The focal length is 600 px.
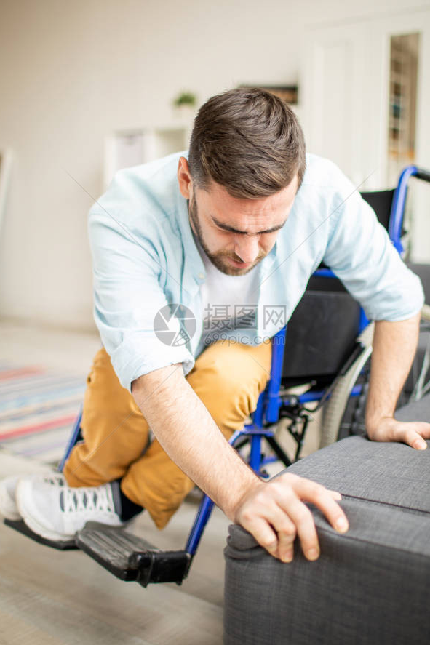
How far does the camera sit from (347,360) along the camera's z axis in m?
1.28

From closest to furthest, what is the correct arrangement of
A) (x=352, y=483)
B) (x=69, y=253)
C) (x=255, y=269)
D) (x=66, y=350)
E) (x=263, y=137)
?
(x=352, y=483)
(x=263, y=137)
(x=255, y=269)
(x=66, y=350)
(x=69, y=253)

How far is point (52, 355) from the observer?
3.74 metres

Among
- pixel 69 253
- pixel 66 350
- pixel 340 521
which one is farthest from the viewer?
pixel 69 253

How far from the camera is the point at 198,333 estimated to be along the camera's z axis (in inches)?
42.0

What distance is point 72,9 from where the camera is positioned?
4874 millimetres

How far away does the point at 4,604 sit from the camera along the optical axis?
1079 mm

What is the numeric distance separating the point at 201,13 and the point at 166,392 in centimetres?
400

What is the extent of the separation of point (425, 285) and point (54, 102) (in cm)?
377

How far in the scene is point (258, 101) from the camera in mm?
903

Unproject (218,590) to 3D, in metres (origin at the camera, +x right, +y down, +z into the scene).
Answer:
(0.01, 0.52, 1.16)

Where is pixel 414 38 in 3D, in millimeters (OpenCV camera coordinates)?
(995, -1420, 3016)

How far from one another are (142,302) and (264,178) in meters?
0.25

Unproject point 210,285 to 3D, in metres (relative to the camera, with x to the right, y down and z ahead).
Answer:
(-0.01, -0.07, 1.08)

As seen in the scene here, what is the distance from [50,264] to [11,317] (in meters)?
0.76

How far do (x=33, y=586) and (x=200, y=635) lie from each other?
0.35 metres

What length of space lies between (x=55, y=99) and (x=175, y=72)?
4.26 ft

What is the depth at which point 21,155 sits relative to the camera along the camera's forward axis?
5418mm

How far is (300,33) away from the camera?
3.69 m

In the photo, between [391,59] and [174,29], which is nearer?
[391,59]

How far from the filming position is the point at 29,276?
5.48 meters

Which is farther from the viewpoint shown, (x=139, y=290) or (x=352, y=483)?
(x=139, y=290)

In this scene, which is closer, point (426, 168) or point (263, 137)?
point (263, 137)
